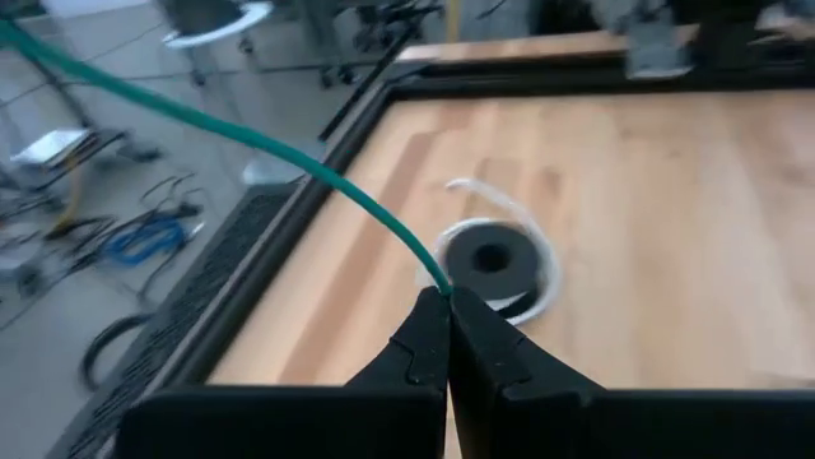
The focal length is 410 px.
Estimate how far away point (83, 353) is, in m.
1.340
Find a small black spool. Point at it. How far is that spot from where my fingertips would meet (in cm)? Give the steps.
Where the fingertips would meet: at (449, 305), depth ≈ 11.0 cm
Small black spool: at (490, 253), depth ≈ 28.2 cm
Ahead = object depth - fingertip depth = 28.2 - 11.0 = 17.2 cm
Right of the fingertips ≈ 4.4 cm
Down from the fingertips ≈ -0.6 cm
Straight-line distance = √(ahead² + right² + down²) = √(17.2² + 4.4² + (-0.6)²) = 17.8 cm
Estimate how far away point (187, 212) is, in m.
1.809
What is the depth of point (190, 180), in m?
2.004
